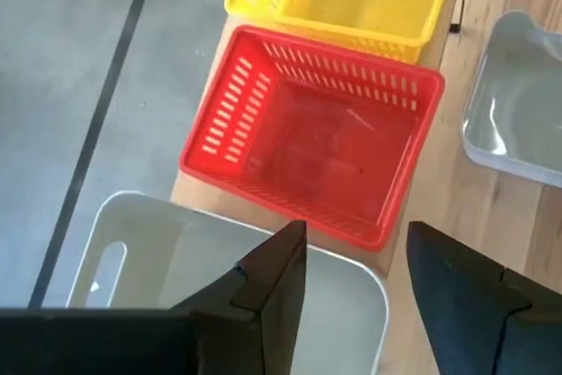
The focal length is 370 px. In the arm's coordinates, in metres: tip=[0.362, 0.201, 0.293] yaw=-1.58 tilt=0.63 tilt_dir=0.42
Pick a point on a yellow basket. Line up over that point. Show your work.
Yellow basket: pixel (366, 10)
Where the gripper would land: (423, 251)
Error right in the picture ≈ -0.028 m
Error up in the picture ≈ 0.199 m
Picture right, in the arm's axes = (cos(yaw), sin(yaw)) = (cos(-1.58), sin(-1.58)) = (-0.009, -1.000)
Picture up, in the arm's axes = (-sin(yaw), cos(yaw)) = (1.000, -0.009)
Move = error right · picture right + error up · picture up = -0.028 · (-0.009, -1.000) + 0.199 · (1.000, -0.009) = (0.199, 0.026) m
Goal = tip + move = (0.362, 0.201) + (0.199, 0.026) = (0.561, 0.227) m
Length of the move = √(0.199² + 0.026²) = 0.201 m
Lined up before the move (within 0.02 m)? 0.201 ≥ 0.02, so no
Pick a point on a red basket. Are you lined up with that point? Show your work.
Red basket: pixel (306, 139)
Where the gripper would land: (423, 251)
Error right in the picture ≈ -0.080 m
Error up in the picture ≈ 0.088 m
Picture right, in the arm's axes = (cos(yaw), sin(yaw)) = (cos(-1.58), sin(-1.58)) = (-0.009, -1.000)
Picture up, in the arm's axes = (-sin(yaw), cos(yaw)) = (1.000, -0.009)
Move = error right · picture right + error up · picture up = -0.080 · (-0.009, -1.000) + 0.088 · (1.000, -0.009) = (0.089, 0.079) m
Goal = tip + move = (0.362, 0.201) + (0.089, 0.079) = (0.451, 0.280) m
Length of the move = √(0.089² + 0.079²) = 0.119 m
Lined up (within 0.02 m)? 0.119 ≥ 0.02, so no
